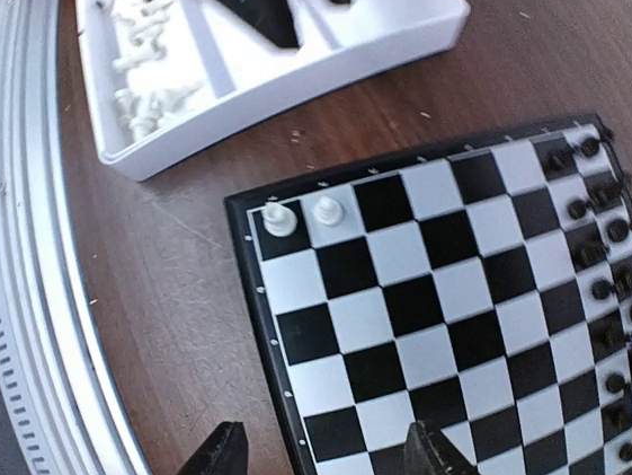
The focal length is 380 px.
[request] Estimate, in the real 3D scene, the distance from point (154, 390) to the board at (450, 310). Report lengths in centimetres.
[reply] 19.8
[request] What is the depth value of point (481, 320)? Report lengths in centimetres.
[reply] 20.8
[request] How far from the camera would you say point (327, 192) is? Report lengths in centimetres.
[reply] 22.8
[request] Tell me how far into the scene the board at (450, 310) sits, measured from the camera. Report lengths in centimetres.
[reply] 21.1
